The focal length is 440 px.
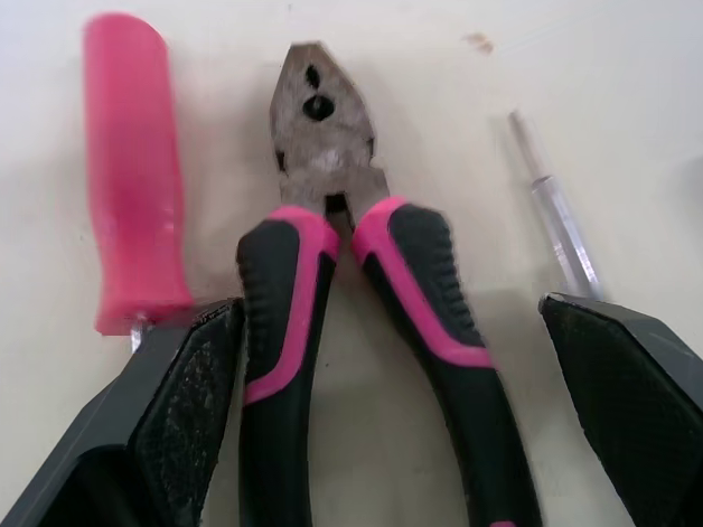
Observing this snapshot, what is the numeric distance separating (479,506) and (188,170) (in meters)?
0.10

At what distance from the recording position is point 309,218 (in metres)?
0.09

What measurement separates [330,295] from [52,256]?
0.07 m

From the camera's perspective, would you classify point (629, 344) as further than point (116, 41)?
No

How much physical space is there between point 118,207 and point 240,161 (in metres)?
0.04

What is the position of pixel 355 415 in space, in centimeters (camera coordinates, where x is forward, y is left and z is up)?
(9.4, -0.1, -3.3)

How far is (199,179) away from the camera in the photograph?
11.8 cm

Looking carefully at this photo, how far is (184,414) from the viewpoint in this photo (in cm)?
6.7

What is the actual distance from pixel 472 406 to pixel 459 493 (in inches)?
0.87

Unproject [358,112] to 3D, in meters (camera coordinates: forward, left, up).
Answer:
(0.108, -0.002, 0.037)

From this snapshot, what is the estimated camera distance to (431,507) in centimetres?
8.7

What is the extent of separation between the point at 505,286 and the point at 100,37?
0.391 ft

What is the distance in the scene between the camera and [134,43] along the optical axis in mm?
112

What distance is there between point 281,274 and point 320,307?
0.033 ft

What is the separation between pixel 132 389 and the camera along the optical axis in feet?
0.20

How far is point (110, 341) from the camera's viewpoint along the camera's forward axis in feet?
0.33

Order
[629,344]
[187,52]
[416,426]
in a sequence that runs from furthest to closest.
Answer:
[187,52]
[416,426]
[629,344]

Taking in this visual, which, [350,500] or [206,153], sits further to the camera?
[206,153]

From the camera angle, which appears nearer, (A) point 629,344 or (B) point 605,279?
(A) point 629,344

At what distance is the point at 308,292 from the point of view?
85mm

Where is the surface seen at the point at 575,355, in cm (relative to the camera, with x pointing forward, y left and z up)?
(8.5, -4.4, -1.8)

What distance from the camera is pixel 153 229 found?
0.10 m

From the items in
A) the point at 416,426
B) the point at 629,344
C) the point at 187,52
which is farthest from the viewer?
the point at 187,52
